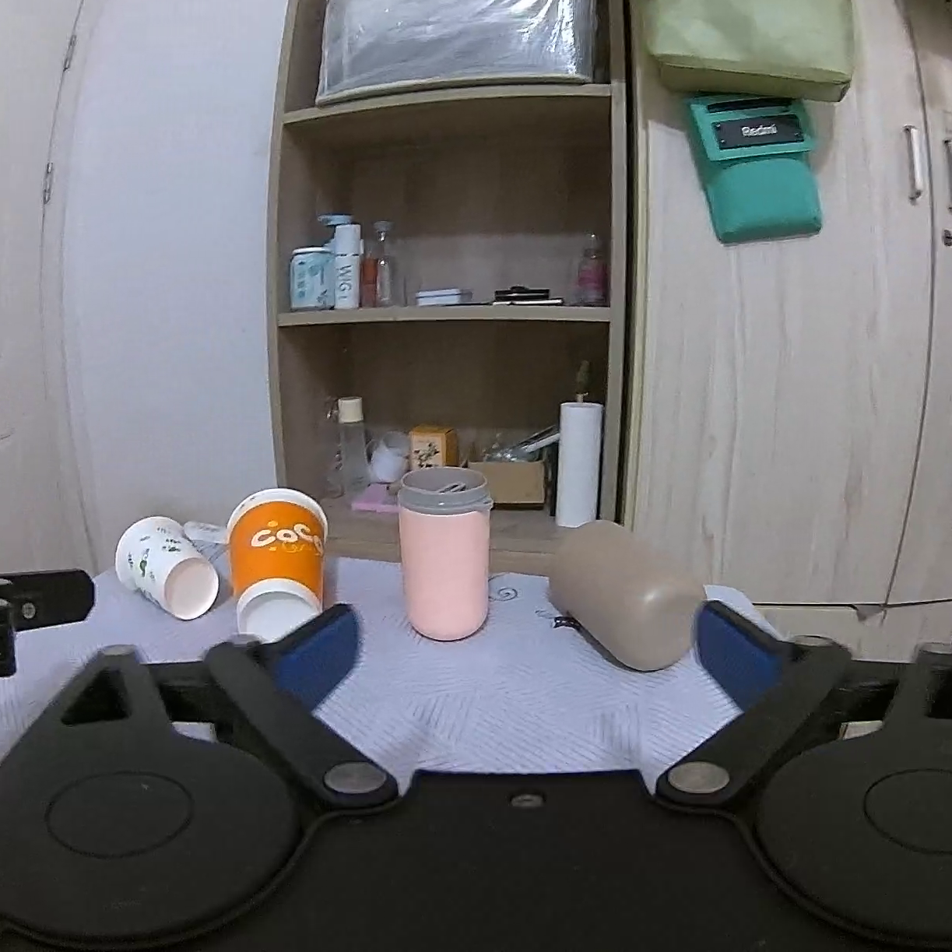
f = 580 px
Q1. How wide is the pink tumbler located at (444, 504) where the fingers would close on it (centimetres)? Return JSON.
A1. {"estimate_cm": 6.0}

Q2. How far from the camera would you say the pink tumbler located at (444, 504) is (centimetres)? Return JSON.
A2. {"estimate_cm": 38.0}

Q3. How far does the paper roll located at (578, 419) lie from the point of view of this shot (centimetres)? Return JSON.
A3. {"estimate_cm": 84.3}

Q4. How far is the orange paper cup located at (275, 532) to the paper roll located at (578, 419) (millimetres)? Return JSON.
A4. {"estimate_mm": 526}

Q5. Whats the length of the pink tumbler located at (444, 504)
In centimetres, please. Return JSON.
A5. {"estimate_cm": 12.4}

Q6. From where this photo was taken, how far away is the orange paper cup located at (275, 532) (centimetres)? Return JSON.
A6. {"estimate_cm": 40.9}

